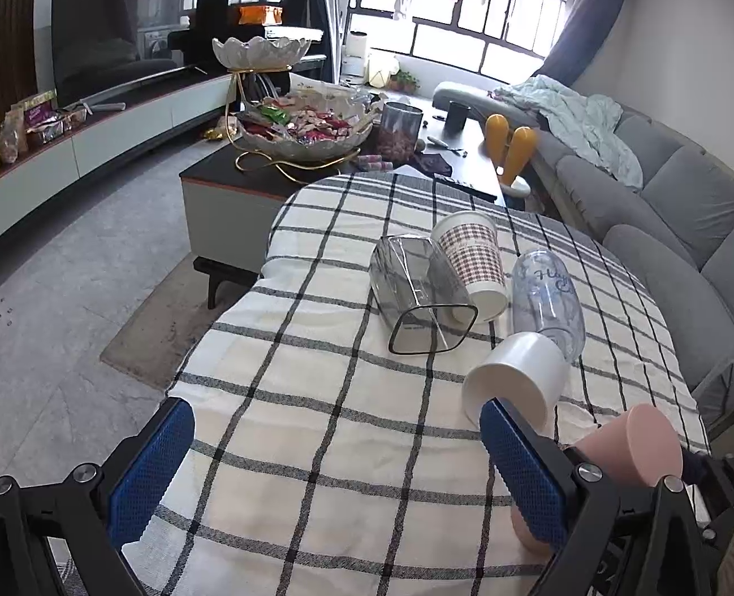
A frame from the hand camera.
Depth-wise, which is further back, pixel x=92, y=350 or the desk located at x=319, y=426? pixel x=92, y=350
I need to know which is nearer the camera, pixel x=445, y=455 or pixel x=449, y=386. pixel x=445, y=455
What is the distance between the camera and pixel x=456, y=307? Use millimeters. about 257 mm
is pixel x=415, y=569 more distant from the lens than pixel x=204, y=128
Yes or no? no
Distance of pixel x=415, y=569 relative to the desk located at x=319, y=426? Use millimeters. about 116 mm
